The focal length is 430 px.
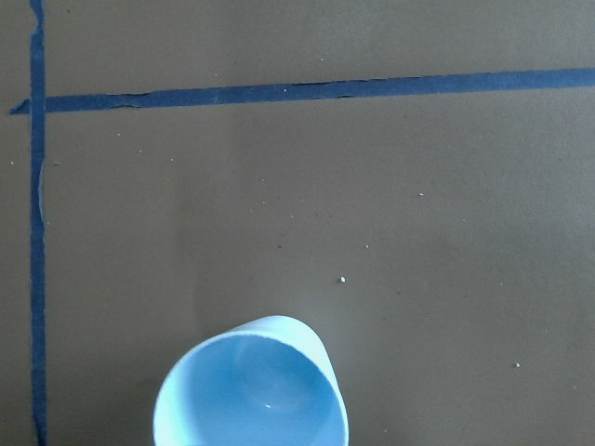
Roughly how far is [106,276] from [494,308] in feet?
0.749

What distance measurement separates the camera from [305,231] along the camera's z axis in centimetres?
25.1

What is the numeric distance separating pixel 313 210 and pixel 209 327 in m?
0.093

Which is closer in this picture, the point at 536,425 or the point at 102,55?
the point at 536,425

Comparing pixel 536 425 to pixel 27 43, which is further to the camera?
pixel 27 43

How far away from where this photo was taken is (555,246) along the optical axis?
237 mm

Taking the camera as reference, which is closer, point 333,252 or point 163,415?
point 163,415

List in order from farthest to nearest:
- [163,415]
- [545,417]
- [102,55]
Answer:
[102,55], [545,417], [163,415]

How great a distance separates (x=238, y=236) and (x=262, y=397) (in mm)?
95

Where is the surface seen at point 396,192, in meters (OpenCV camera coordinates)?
(0.056, -0.016, 0.246)

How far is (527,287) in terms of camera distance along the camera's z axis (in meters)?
0.239

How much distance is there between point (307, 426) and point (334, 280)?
0.261 ft

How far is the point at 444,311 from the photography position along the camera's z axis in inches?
9.56

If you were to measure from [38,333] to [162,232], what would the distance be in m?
0.101

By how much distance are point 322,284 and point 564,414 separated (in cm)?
15.2

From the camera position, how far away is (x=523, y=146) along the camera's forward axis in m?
0.239

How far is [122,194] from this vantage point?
0.262 meters

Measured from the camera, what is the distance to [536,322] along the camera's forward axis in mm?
238

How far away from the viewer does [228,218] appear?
0.837ft

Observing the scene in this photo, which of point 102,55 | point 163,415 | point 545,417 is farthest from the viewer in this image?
point 102,55

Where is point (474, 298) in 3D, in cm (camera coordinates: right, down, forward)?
(9.9, 4.3, 24.1)

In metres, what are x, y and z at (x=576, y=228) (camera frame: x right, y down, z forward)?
(0.153, 0.004, 0.236)

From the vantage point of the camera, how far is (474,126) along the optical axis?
0.792 ft
